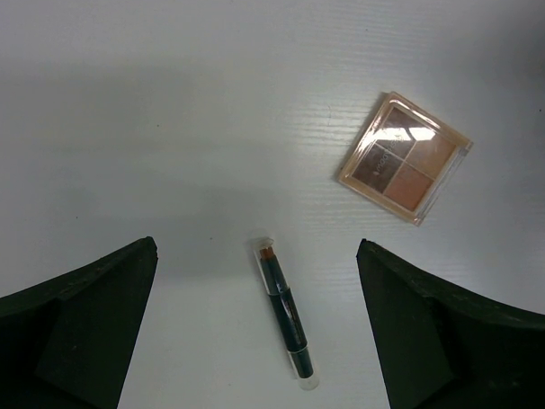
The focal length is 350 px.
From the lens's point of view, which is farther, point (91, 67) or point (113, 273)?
point (91, 67)

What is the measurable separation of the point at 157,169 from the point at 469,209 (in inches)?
8.78

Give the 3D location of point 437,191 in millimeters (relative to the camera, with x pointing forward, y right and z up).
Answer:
(246, 116, 9)

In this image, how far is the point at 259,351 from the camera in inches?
10.71

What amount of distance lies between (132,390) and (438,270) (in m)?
0.254

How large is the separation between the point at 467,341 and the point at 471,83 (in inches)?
8.74

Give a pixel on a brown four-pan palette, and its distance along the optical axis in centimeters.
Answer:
(404, 157), 23.9 centimeters

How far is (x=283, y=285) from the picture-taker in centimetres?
24.9

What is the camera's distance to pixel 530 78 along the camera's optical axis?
236mm

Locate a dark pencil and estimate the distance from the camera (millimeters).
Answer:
[285, 315], 252 millimeters

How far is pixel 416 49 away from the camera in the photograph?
8.96 inches

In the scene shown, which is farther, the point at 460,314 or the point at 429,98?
the point at 429,98

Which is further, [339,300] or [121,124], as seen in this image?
[339,300]

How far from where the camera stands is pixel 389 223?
254 mm

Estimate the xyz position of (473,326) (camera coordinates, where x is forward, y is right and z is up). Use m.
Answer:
(0.064, 0.037, -0.022)

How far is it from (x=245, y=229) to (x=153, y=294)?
0.084 metres

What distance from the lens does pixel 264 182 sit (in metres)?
0.242

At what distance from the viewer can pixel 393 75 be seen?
0.756ft

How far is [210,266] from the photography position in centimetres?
25.4
